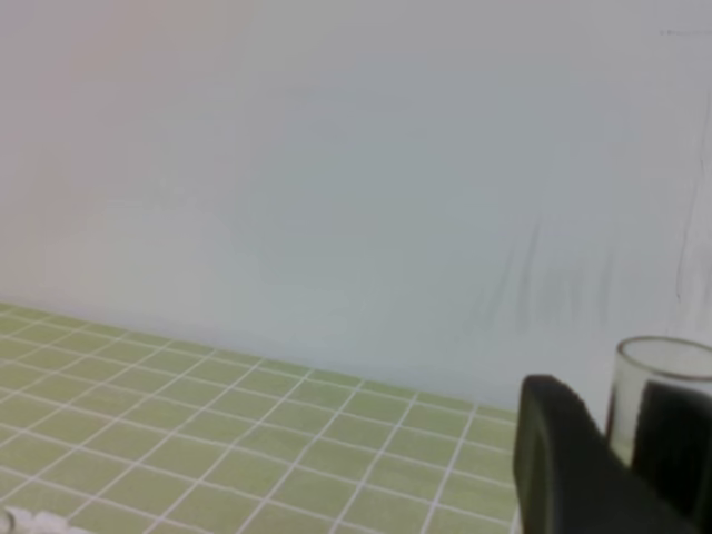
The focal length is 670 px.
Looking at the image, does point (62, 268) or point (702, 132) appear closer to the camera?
point (702, 132)

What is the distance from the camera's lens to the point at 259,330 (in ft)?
1.934

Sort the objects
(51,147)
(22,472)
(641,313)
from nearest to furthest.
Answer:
(22,472) → (641,313) → (51,147)

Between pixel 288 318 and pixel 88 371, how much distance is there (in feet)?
0.545

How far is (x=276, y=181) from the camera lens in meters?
0.539

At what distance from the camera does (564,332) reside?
49.8cm

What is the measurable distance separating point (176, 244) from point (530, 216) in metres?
0.301

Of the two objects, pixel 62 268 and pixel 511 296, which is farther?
pixel 62 268

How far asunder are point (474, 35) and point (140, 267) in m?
0.349

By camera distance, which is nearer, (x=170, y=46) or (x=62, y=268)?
(x=170, y=46)

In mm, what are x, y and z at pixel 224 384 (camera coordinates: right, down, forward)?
(-95, 78, 540)

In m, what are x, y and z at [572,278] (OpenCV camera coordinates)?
(0.162, -0.006, 0.482)

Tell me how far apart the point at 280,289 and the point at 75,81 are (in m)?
0.246

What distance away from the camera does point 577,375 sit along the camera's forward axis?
50.7 centimetres

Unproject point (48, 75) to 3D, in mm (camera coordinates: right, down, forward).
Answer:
(-251, -180, 581)

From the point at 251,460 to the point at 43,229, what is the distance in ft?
1.117

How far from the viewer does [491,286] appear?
50.5 cm

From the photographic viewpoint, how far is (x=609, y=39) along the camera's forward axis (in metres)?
0.425

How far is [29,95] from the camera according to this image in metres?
0.595

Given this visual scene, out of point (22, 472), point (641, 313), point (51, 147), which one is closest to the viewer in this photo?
point (22, 472)

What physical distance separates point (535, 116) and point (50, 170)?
1.390 feet

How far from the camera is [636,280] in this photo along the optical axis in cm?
46.8

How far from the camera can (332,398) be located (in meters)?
0.529
